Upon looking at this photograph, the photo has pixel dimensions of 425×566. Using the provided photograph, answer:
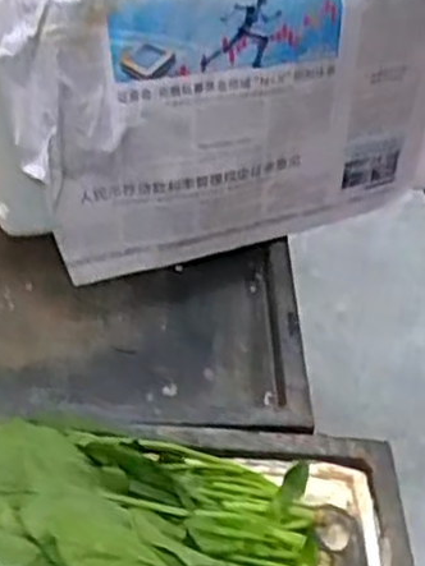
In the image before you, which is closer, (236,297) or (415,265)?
(236,297)

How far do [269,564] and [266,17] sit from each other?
1.363 feet

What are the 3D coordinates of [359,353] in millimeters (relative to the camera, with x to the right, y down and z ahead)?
(260, 125, 1617)

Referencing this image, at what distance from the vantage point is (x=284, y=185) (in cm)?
81.9

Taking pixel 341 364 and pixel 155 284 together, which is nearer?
pixel 155 284

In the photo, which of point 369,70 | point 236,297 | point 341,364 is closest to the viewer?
point 369,70

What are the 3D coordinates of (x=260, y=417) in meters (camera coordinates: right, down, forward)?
(0.038, 0.105, 0.714)

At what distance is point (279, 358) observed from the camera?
30.62 inches

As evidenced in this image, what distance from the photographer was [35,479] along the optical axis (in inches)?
23.97

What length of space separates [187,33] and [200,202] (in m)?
0.149

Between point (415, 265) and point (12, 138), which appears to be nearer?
point (12, 138)

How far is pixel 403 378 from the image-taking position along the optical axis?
161.3 cm

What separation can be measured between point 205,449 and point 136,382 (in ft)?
0.451

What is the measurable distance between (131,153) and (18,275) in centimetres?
19.9

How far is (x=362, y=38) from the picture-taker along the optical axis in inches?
30.05

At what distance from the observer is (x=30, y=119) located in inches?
28.61

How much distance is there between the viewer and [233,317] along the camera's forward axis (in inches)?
33.99

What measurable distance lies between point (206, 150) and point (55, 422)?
25.9 centimetres

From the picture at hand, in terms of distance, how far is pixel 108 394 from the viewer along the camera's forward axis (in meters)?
0.802

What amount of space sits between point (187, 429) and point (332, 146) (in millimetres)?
291

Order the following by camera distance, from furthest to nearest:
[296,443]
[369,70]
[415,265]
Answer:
1. [415,265]
2. [369,70]
3. [296,443]

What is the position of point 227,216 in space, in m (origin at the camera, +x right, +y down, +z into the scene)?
(0.013, -0.059, 0.817)

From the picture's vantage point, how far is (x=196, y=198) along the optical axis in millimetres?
797
